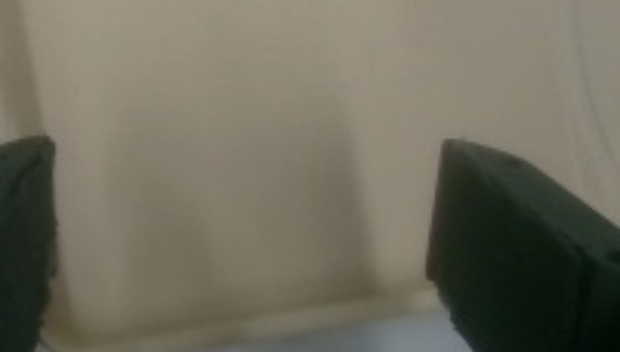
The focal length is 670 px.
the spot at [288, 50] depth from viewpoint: 5 in
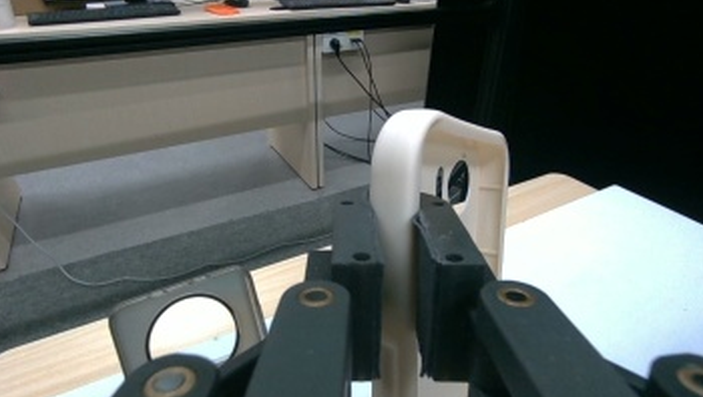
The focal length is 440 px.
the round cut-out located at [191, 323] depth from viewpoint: 18 in
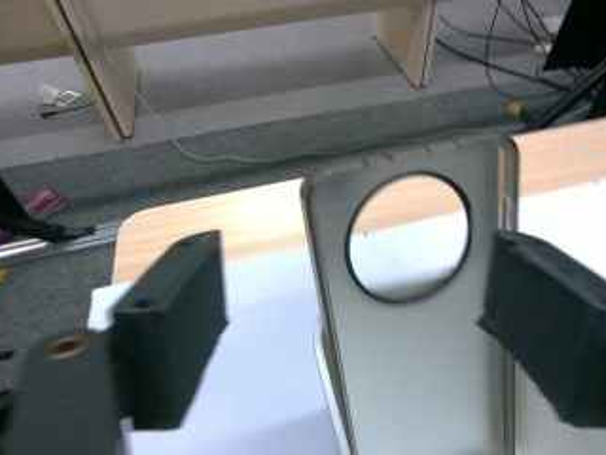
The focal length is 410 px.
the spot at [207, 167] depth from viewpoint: 57 in
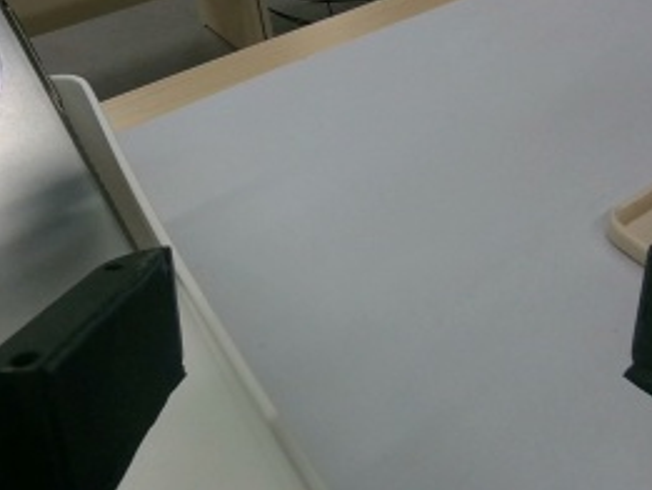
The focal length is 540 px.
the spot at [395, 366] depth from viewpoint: 9 in
